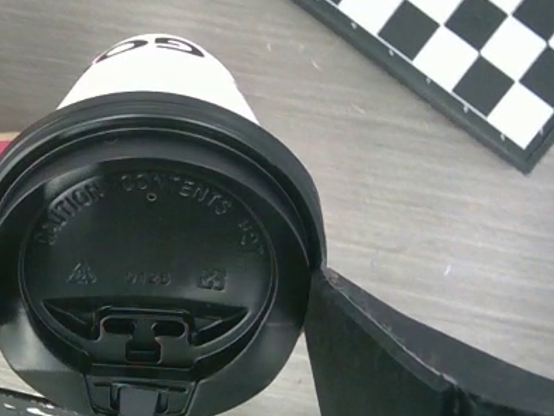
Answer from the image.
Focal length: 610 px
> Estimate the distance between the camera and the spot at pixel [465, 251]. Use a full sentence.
The camera is separated from the spot at pixel [465, 251] by 532 millimetres.
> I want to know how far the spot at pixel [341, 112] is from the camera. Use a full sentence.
Along the camera's viewing axis, the spot at pixel [341, 112] is 509 millimetres out.
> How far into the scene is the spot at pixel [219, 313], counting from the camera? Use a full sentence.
From where the picture was taken, the spot at pixel [219, 313] is about 136 millimetres away.
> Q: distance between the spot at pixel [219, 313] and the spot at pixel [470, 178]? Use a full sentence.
From the spot at pixel [219, 313] to the spot at pixel [470, 178] it is 426 millimetres.
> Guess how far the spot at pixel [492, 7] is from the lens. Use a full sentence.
The spot at pixel [492, 7] is at a depth of 494 millimetres.
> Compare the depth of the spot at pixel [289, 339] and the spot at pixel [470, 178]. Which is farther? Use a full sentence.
From the camera's viewpoint, the farther of the spot at pixel [289, 339] and the spot at pixel [470, 178] is the spot at pixel [470, 178].
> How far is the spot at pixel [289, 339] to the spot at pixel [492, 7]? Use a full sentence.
The distance of the spot at pixel [289, 339] from the spot at pixel [492, 7] is about 425 millimetres.
